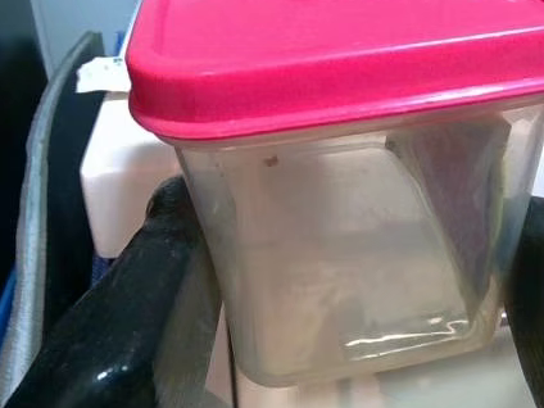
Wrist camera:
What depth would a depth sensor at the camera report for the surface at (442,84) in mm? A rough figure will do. 62
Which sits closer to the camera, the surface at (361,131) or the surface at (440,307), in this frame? surface at (361,131)
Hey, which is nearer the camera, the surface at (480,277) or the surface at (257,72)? surface at (257,72)
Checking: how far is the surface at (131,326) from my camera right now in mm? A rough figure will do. 63
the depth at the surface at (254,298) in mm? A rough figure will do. 90
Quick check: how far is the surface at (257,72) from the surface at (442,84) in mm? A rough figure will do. 23
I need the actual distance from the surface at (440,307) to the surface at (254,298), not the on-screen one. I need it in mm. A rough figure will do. 34
